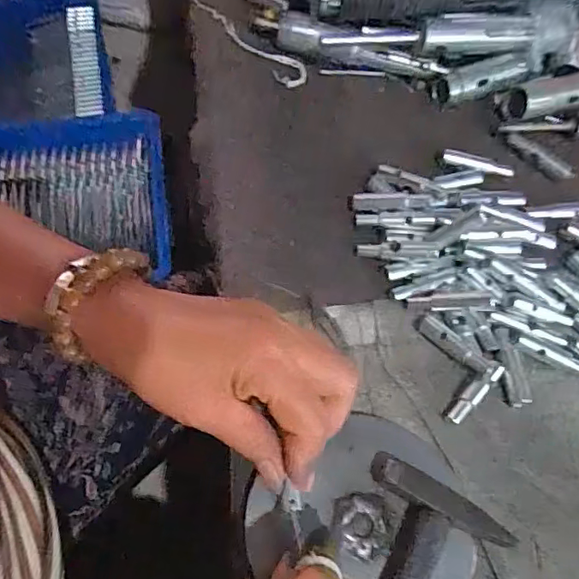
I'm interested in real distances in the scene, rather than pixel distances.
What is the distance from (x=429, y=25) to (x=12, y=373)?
1.416 ft

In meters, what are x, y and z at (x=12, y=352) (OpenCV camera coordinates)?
(-0.253, 0.059, 0.453)

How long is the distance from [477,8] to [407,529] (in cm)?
37.9

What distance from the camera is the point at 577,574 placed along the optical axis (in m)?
0.300

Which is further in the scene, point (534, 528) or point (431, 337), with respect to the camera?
point (431, 337)

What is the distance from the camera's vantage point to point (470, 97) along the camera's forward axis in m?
0.458

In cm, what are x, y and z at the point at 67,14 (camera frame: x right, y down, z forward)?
(-46.0, -53.9, 115.7)

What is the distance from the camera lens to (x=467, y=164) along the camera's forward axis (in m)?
0.428

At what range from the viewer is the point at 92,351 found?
0.266m

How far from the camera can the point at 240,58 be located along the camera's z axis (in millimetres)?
461

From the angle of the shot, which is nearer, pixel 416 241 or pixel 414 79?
pixel 416 241

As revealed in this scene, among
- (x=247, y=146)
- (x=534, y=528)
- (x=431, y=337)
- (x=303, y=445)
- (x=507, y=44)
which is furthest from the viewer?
(x=507, y=44)

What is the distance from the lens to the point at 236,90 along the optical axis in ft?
1.476

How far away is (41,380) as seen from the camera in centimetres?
44.9

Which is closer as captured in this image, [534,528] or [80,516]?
[534,528]

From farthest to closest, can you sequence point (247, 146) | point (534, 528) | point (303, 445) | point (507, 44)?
point (507, 44), point (247, 146), point (534, 528), point (303, 445)

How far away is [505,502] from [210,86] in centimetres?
36.6

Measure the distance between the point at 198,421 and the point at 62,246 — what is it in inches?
4.90

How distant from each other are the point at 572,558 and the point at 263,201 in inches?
11.63

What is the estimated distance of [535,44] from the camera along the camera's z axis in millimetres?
466

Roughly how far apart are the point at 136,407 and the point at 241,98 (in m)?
0.276

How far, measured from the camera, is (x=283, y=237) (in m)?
0.383

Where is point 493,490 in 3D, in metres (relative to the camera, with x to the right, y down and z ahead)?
(0.119, 0.122, 0.314)
